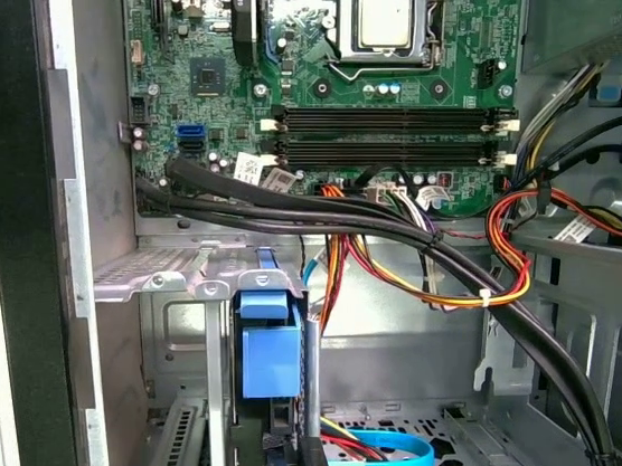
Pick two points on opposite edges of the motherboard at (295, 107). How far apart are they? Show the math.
Physical size ≈ 24.3 cm
Opposite edges: (131, 107), (512, 107)
Size in the image = 512 - 131 = 381 px
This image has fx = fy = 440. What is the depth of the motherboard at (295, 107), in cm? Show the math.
Depth = focal length · physical size / size in the image = 440 · 24.3 / 381 = 28.1 cm
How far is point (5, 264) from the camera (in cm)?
13.5
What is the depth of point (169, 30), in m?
0.269
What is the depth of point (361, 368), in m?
0.333
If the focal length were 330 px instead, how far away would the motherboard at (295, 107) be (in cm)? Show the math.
Depth = focal length · physical size / size in the image = 330 · 24.3 / 381 = 21.0 cm
